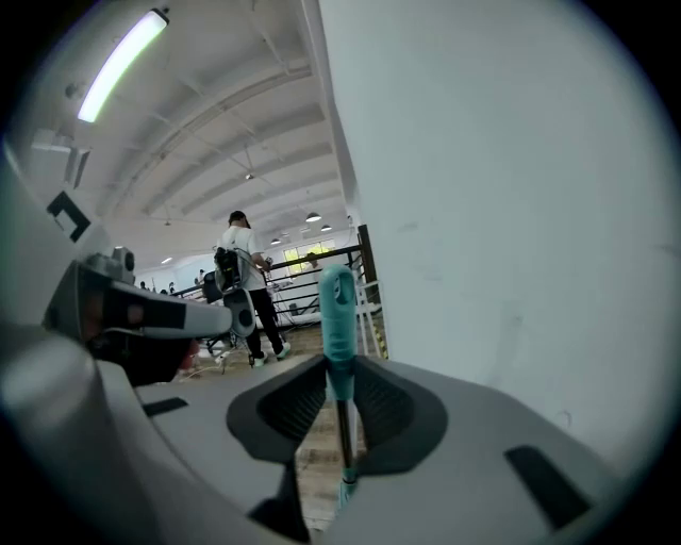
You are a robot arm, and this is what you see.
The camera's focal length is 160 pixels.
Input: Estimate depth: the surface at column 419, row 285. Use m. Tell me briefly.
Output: I'd say 0.320 m.
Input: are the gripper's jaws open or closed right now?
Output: closed around a handle
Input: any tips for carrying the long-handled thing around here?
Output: keep a firm hold on the handle and move slowly so it doesn't bump the wall or railing.
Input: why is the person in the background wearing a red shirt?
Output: the shirt is actually white
